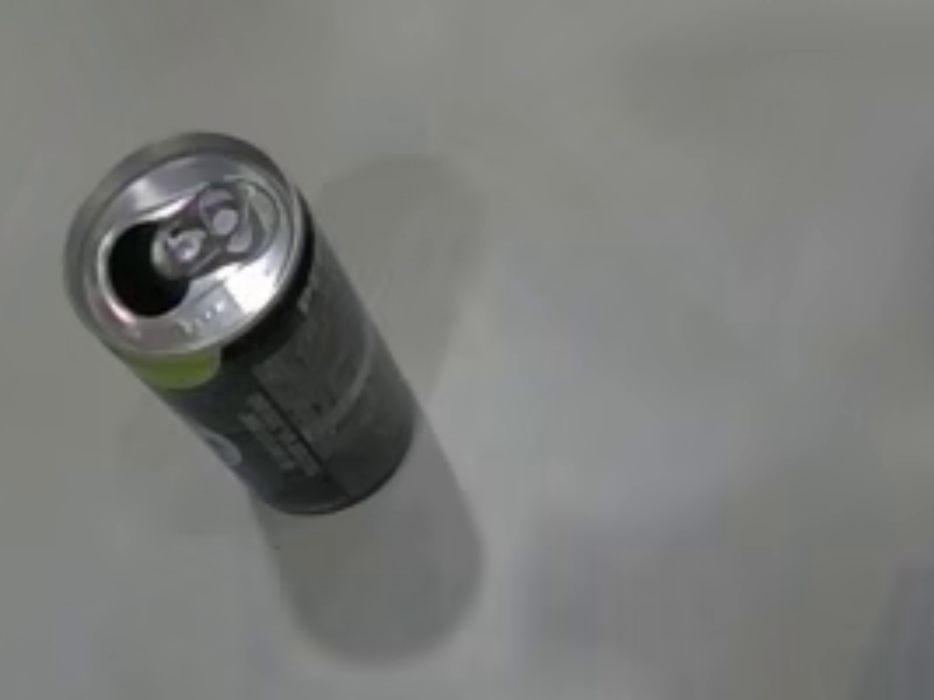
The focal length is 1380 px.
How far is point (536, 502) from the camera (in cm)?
36.2
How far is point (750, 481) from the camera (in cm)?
35.2
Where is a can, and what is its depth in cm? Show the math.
Location: (211, 278)
Edges: (171, 403), (330, 245)
Apparent size = sqrt((330 - 171)**2 + (403 - 245)**2) = 224 px
True size ~ 4.8 cm
Depth = focal length * true size / apparent size = 1380 * 4.8 / 224 = 29.6 cm
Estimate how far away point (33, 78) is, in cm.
44.0
